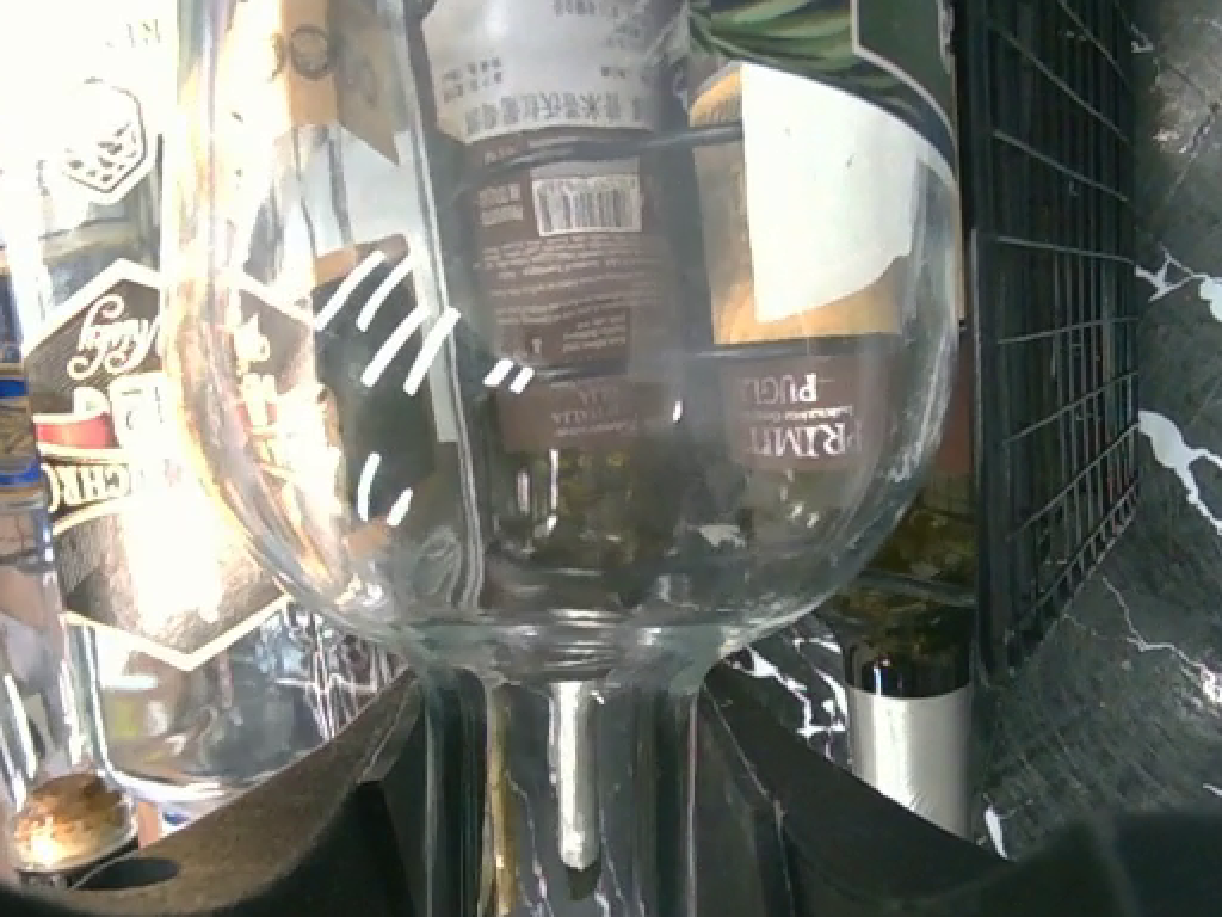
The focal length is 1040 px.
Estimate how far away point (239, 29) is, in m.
0.10
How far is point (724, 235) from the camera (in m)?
0.10
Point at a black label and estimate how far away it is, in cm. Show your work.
Position in the image: (158, 576)
Opposite edges: (61, 312), (197, 664)
Apparent size = √((197 − 61)² + (664 − 312)²) = 377 px
Physical size ≈ 6.6 cm
Depth = focal length × physical size ÷ apparent size = 1040 × 6.6 ÷ 377 = 18.2 cm
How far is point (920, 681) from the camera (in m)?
0.23
